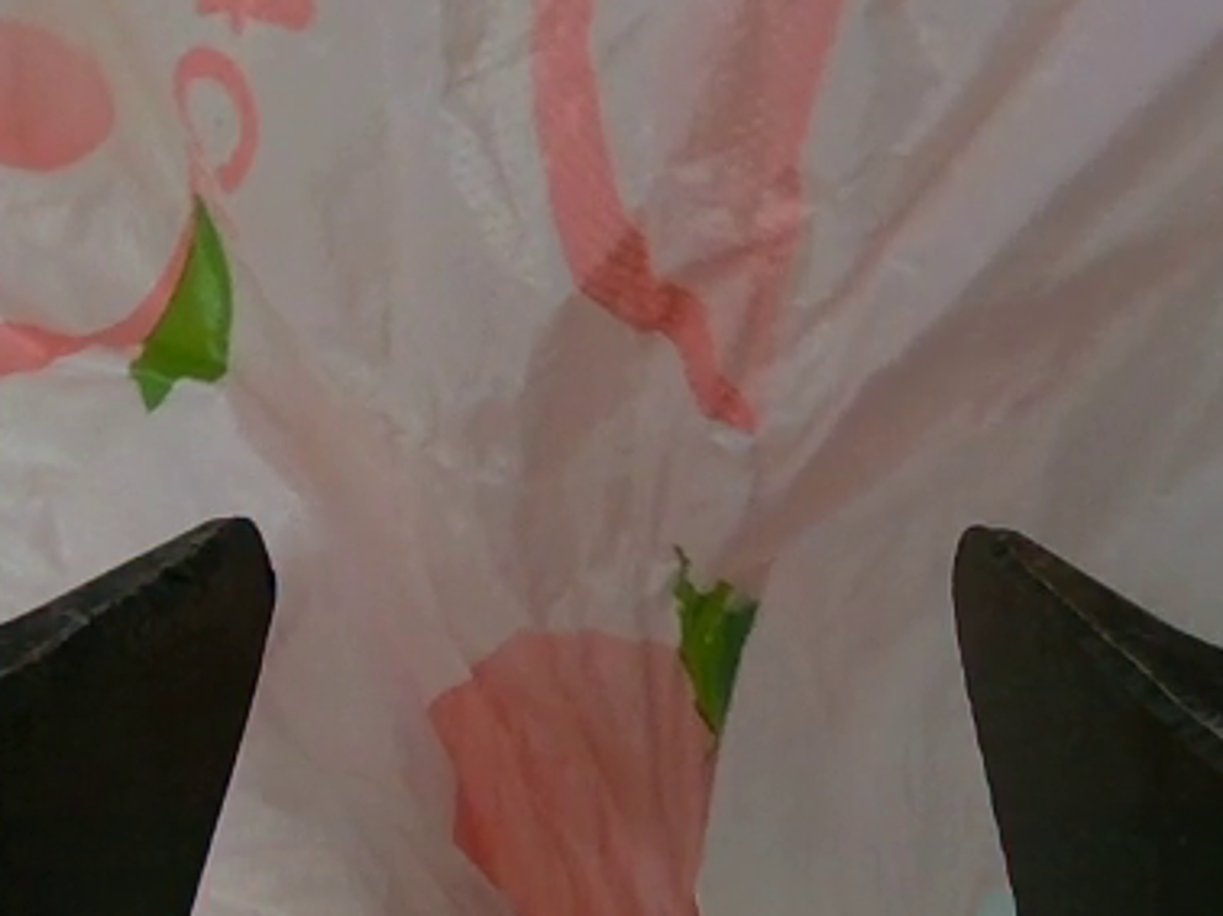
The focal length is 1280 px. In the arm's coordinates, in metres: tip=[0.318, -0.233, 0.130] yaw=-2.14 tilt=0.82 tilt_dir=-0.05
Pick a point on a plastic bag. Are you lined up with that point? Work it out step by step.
Plastic bag: at (823, 247)
Spot straight below the gripper: (807, 452)
Offset right in the picture: about 0.000 m
Offset up in the picture: about 0.032 m
Picture right, in the arm's axes = (cos(yaw), sin(yaw)) = (cos(-2.14), sin(-2.14)) = (-0.539, -0.842)
Picture up, in the arm's axes = (-sin(yaw), cos(yaw)) = (0.842, -0.539)
Move = offset right * picture right + offset up * picture up = 0.000 * (-0.539, -0.842) + 0.032 * (0.842, -0.539) = (0.027, -0.017) m
Target = tip + move = (0.318, -0.233) + (0.027, -0.017) = (0.345, -0.250) m
Distance to move = sqrt(0.027^2 + (-0.017)^2) = 0.032 m
Lined up (within 0.02 m)? 0.032 >= 0.02, so no
